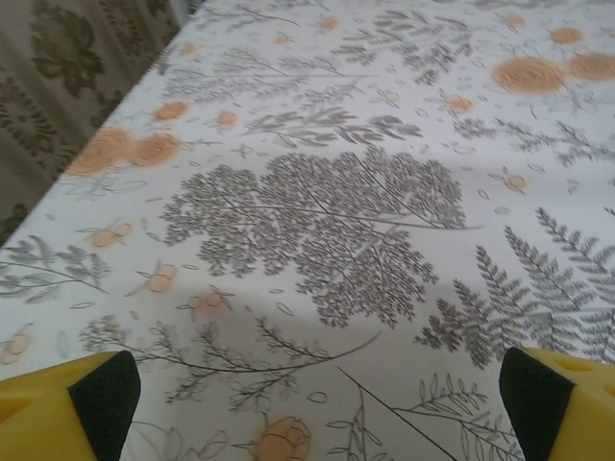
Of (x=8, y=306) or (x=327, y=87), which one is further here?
(x=327, y=87)

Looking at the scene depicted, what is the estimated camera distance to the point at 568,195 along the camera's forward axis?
0.18 meters

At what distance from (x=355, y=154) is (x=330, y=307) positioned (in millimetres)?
94

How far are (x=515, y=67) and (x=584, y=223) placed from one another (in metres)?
0.13

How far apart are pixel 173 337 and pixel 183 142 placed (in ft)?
0.43

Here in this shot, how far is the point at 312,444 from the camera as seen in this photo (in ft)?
0.43

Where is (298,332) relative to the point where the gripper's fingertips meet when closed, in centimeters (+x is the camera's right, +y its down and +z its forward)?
(-0.7, 0.8, 6.2)

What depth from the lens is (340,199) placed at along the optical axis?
0.20 meters

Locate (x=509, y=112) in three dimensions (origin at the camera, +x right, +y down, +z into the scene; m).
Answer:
(0.116, -0.069, 0.217)

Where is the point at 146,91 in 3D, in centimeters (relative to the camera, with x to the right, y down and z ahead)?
(-12.3, -10.5, 27.9)

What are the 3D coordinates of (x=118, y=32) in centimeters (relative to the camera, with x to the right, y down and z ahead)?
(-18.0, -18.6, 34.7)

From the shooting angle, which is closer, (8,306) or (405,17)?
(8,306)

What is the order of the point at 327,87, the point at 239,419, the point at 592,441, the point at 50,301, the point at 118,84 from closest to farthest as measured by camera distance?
1. the point at 592,441
2. the point at 239,419
3. the point at 50,301
4. the point at 327,87
5. the point at 118,84

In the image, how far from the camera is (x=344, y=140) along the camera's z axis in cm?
22.0

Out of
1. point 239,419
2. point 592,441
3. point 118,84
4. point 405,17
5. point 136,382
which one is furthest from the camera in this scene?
point 118,84

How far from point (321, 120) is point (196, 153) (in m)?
0.08

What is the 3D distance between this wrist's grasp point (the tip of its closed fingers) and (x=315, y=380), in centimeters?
5.6

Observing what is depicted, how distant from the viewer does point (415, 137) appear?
21.5 cm

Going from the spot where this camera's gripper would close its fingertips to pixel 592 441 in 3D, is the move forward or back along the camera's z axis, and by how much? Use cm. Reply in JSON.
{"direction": "back", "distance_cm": 3.0}

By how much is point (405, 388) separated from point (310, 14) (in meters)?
0.30

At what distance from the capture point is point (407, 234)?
17.7 cm

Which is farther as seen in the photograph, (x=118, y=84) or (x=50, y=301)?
(x=118, y=84)

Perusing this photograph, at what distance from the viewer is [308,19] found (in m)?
0.31

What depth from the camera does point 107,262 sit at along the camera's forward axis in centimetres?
19.0

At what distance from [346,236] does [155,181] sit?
0.395ft

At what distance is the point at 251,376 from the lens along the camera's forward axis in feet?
0.48

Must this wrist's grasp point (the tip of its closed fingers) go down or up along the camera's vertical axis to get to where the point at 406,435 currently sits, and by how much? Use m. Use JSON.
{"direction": "down", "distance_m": 0.037}
